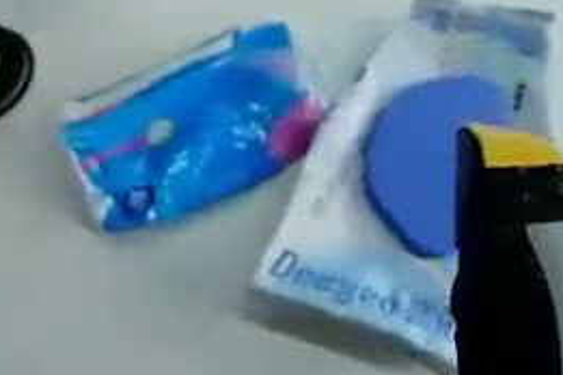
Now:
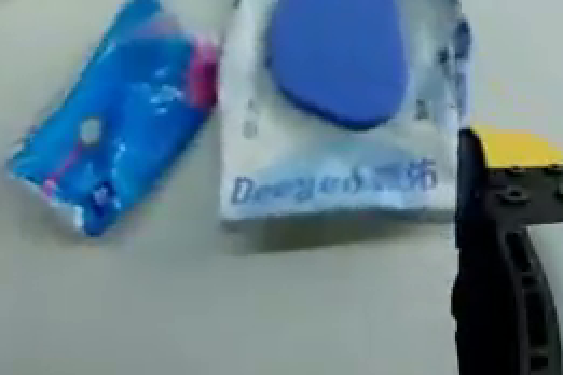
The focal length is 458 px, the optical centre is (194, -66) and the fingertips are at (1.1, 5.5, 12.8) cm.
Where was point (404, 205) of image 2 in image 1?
[424, 345]
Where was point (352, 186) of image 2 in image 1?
[387, 308]
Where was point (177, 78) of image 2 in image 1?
[268, 121]
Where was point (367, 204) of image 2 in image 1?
[393, 330]
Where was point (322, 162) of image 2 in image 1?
[370, 271]
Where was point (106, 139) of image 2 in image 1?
[171, 146]
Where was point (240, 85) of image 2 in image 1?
[329, 159]
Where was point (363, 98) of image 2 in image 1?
[435, 226]
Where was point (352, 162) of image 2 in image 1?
[397, 283]
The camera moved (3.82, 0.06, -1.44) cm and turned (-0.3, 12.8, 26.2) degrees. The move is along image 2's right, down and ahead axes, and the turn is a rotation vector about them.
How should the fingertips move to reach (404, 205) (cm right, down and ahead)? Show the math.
In image 1: (424, 345)
Lens distortion: too large to triangulate
Estimated depth ~ 13.7 cm
Right of the camera ~ 7.9 cm
Down from the camera ~ 10.2 cm
From the fingertips = (right, down, depth) - fingertips = (7.9, 10.2, 13.7) - (1.1, 5.5, 12.8) = (6.8, 4.7, 0.9) cm
Would the fingertips close on that exact spot? no
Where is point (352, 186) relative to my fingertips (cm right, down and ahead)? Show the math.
In image 1: (387, 308)
Lens distortion: too large to triangulate
Estimated depth ~ 15.5 cm
Right of the camera ~ 6.3 cm
Down from the camera ~ 10.1 cm
From the fingertips = (right, down, depth) - fingertips = (6.3, 10.1, 15.5) - (1.1, 5.5, 12.8) = (5.2, 4.6, 2.7) cm
Would the fingertips close on that exact spot? no
